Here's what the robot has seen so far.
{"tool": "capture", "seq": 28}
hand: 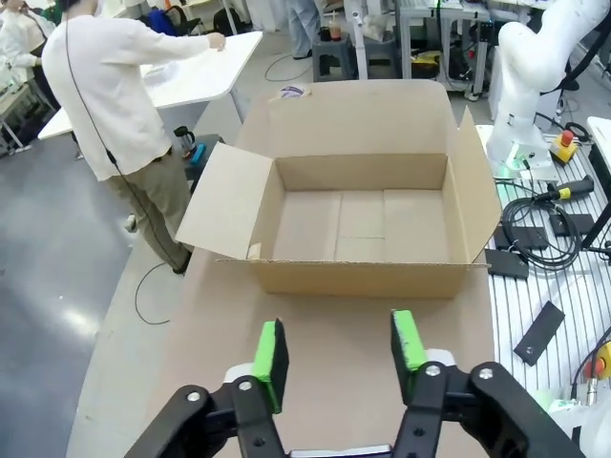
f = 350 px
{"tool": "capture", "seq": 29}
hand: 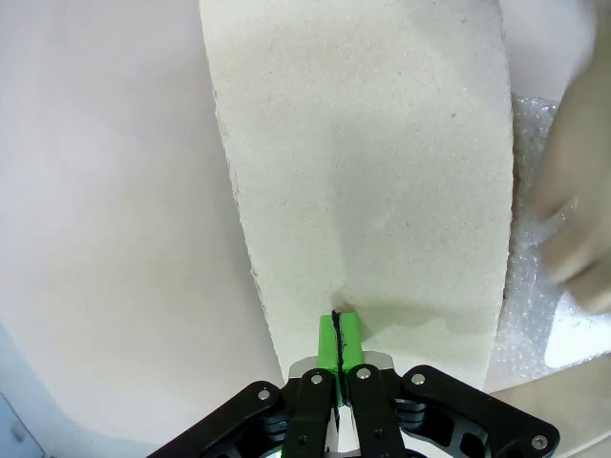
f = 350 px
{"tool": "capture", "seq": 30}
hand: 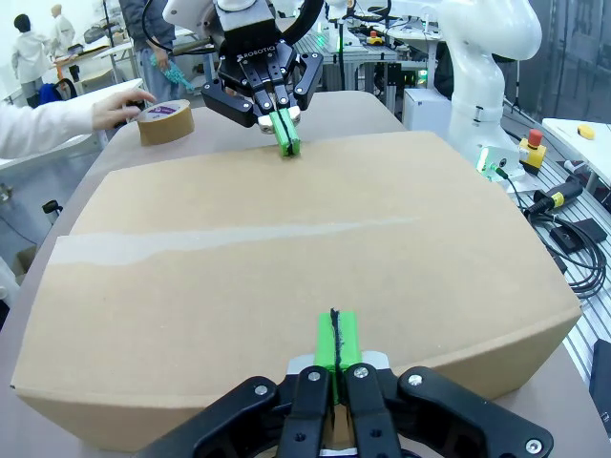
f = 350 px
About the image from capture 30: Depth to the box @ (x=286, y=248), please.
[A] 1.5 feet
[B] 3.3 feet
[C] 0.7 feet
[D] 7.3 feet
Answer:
[C]
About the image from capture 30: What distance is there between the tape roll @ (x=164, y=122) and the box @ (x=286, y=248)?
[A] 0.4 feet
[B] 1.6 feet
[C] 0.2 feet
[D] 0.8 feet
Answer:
[B]
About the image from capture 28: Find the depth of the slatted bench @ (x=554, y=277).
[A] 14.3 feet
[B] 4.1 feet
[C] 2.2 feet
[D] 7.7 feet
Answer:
[C]
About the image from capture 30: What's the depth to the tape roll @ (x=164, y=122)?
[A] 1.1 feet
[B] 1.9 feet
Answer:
[B]
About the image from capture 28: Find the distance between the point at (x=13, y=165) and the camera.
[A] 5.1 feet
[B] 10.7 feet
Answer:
[B]
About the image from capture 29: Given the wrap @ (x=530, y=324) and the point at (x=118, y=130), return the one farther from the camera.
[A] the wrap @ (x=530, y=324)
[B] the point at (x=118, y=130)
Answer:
[A]
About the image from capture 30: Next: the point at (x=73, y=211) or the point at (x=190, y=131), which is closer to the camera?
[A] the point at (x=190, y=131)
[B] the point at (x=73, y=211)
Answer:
[B]
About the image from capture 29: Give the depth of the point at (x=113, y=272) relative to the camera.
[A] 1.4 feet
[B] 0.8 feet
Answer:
[B]
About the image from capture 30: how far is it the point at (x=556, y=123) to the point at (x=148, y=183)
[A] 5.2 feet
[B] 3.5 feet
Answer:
[B]
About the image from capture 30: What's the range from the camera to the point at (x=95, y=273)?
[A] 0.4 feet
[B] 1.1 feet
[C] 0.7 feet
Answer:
[C]
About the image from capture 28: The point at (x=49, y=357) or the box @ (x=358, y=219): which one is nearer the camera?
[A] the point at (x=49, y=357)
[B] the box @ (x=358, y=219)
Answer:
[B]
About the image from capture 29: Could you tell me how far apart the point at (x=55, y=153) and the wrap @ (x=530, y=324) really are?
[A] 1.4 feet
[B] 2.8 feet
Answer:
[A]
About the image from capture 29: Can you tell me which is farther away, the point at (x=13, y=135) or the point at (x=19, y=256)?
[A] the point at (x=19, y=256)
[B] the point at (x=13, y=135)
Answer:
[A]
